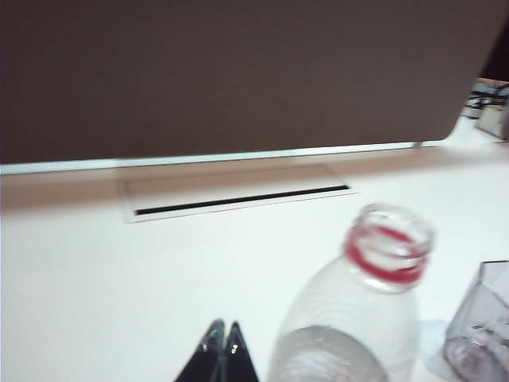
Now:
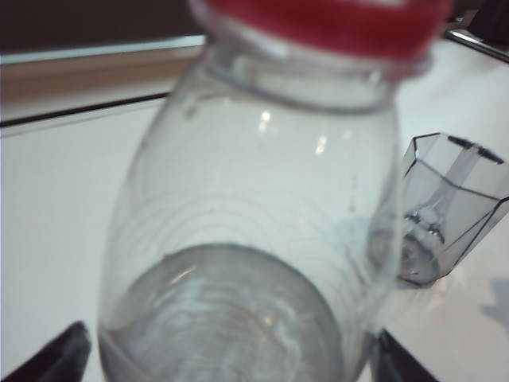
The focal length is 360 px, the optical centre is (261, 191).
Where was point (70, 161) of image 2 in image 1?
[217, 238]
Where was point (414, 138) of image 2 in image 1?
[483, 263]
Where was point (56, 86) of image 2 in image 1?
[211, 181]
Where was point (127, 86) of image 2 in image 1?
[259, 184]
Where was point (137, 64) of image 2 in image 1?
[267, 167]
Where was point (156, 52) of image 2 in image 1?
[281, 157]
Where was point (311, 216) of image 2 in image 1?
[394, 311]
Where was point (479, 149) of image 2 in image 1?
out of view
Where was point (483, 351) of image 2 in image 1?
out of view
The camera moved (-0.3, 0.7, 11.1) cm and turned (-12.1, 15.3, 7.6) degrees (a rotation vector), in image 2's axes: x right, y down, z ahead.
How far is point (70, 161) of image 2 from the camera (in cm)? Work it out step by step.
Same point in image 1: (217, 238)
Lens distortion: small
Corrected for the turn = (217, 238) rotated by (12.1, -15.3, -7.6) degrees = (116, 174)
Shift in x = 116 - 70 = 46 px
Pixels from centre = 116 - 261 = -145 px
Depth = (focal length × move right - pixels from centre × move ahead) / shift = (360 × (-0.3) - (-145) × 11.1) / 46 = (-108 - (-1609.5)) / 46 = 1501.5 / 46 = 32.6 cm
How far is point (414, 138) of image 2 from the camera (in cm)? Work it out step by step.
Same point in image 1: (483, 263)
Lens distortion: small
Corrected for the turn = (483, 263) rotated by (12.1, -15.3, -7.6) degrees = (367, 162)
Shift in x = 367 - 414 = -47 px
Pixels from centre = 367 - 261 = 106 px
Depth = (focal length × move right - pixels from centre × move ahead) / shift = (360 × (-0.3) - 106 × 11.1) / (-47) = (-108 - 1176.6) / (-47) = -1284.6 / (-47) = 27.3 cm
